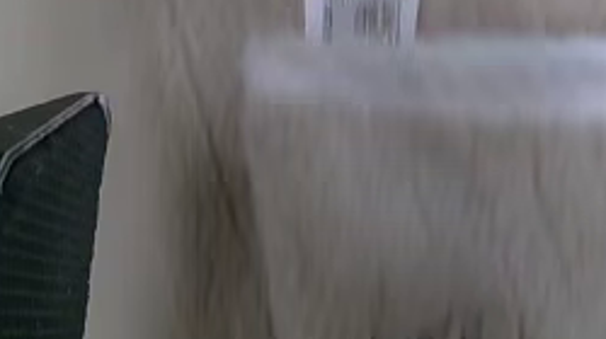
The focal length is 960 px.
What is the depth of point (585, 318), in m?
0.12
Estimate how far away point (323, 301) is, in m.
0.12
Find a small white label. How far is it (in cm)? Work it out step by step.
Location: (359, 8)
Edge pixels: (304, 6), (418, 6)
Apparent size = 418 - 304 = 114 px
Actual size ≈ 2.0 cm
Depth = focal length · actual size / apparent size = 960 · 2.0 / 114 = 16.8 cm
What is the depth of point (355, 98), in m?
0.14
